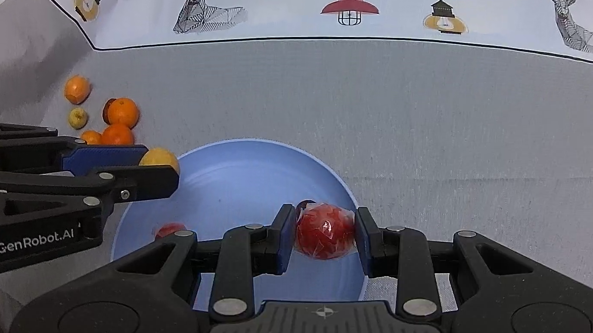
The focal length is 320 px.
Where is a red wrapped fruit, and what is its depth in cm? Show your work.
Pixel: (325, 231)
Endpoints: (324, 260), (326, 203)
Size in pixels = √((326 − 324)² + (260 − 203)²) = 57 px
Real size ≈ 2.6 cm
Distance = focal length × real size ÷ size in pixels = 320 × 2.6 ÷ 57 = 14.6 cm
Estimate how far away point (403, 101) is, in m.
0.33
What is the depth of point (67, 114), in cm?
34.6
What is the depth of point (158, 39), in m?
0.44
